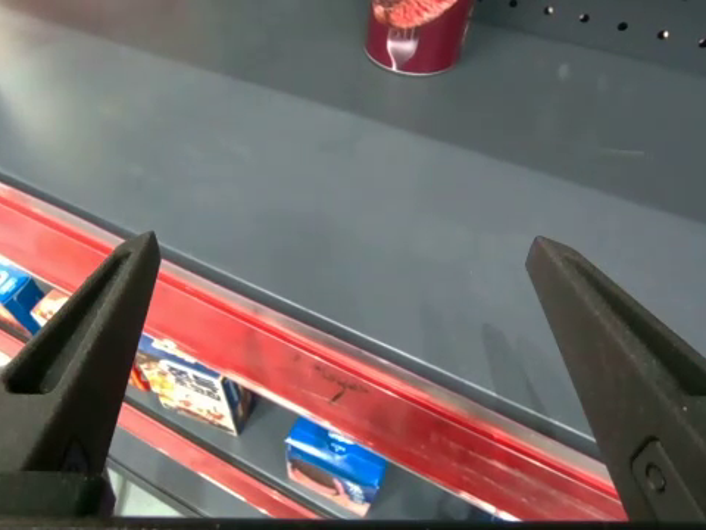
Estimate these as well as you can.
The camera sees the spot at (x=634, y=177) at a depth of 32 centimetres.
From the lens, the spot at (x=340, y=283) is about 25 centimetres away.
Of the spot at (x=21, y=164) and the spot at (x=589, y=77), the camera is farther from the spot at (x=589, y=77).
